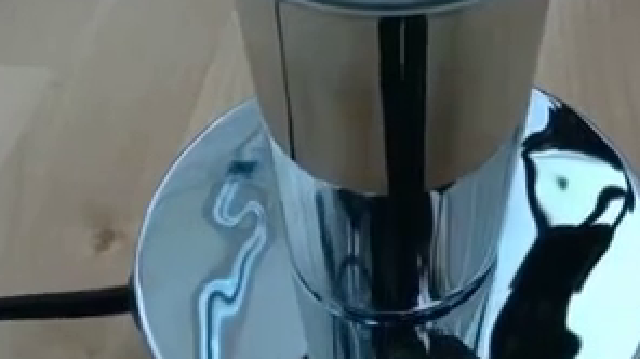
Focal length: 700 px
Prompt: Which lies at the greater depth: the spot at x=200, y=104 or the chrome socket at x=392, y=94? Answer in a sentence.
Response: Of the spot at x=200, y=104 and the chrome socket at x=392, y=94, the one farther from the camera is the spot at x=200, y=104.

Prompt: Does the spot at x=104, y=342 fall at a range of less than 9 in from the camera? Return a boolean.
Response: true

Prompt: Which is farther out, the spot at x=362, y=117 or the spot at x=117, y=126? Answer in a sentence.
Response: From the camera's viewpoint, the farther of the spot at x=362, y=117 and the spot at x=117, y=126 is the spot at x=117, y=126.

